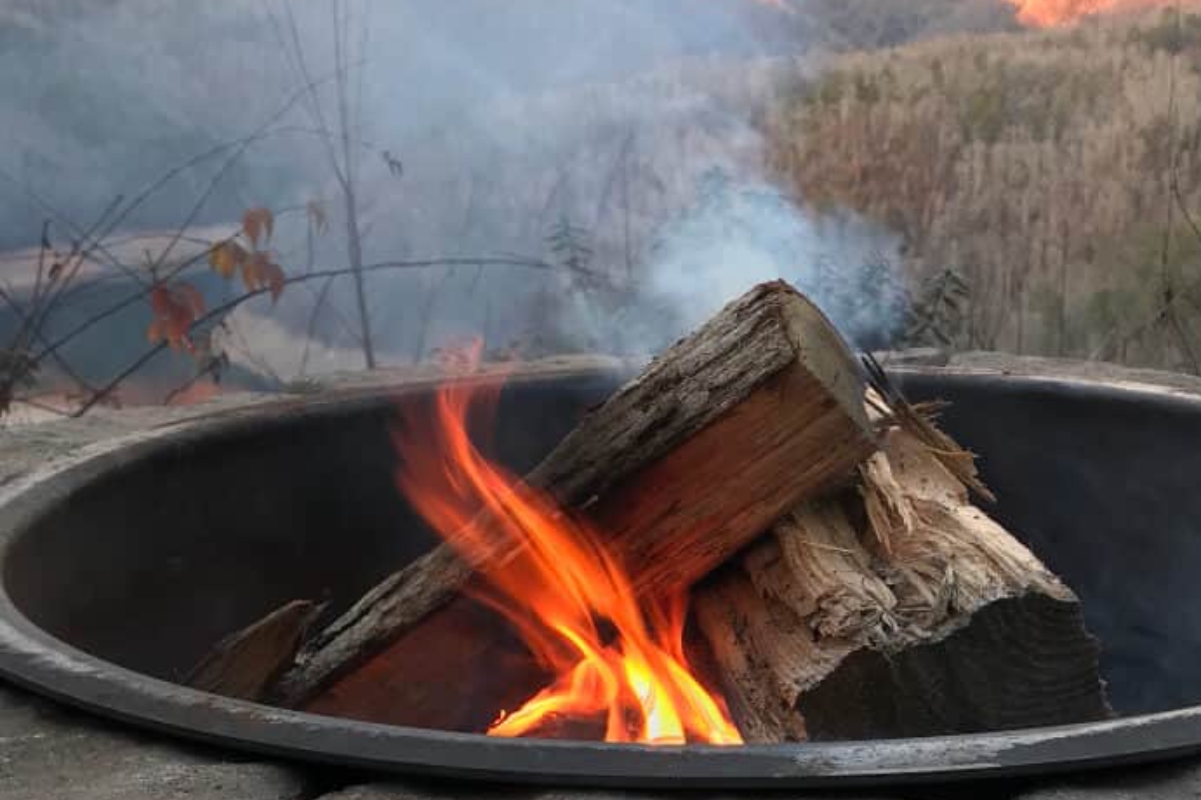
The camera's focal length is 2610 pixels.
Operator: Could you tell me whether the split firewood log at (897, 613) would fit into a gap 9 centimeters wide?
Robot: no
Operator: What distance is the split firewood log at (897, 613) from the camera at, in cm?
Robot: 97.7 centimeters
